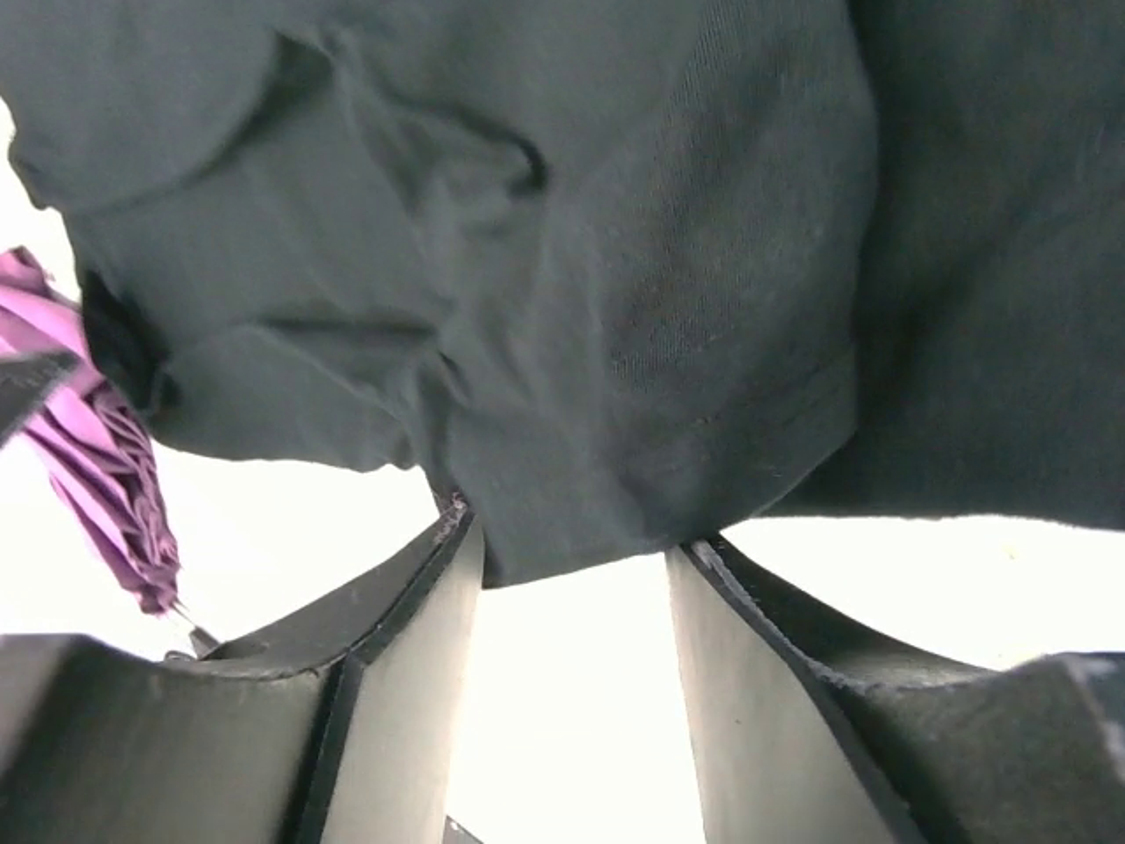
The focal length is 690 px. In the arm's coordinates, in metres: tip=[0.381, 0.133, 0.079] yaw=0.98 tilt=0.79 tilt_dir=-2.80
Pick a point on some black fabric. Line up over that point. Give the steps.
Black fabric: pixel (537, 250)
Where the gripper would land: (607, 491)
Error right in the image ≈ -0.047 m
Error up in the image ≈ 0.045 m
Image right, in the arm's axes = (cos(yaw), sin(yaw)) = (cos(0.98), sin(0.98)) = (0.557, 0.830)
Image up, in the arm's axes = (-sin(yaw), cos(yaw)) = (-0.830, 0.557)
Move = error right · image right + error up · image up = -0.047 · (0.557, 0.830) + 0.045 · (-0.830, 0.557) = (-0.064, -0.014) m
New position = tip + move = (0.381, 0.133) + (-0.064, -0.014) = (0.317, 0.119) m
Distance to move = √((-0.064)² + (-0.014)²) = 0.066 m
Lined up before moving (within 0.02 m)? 0.066 ≥ 0.02, so no
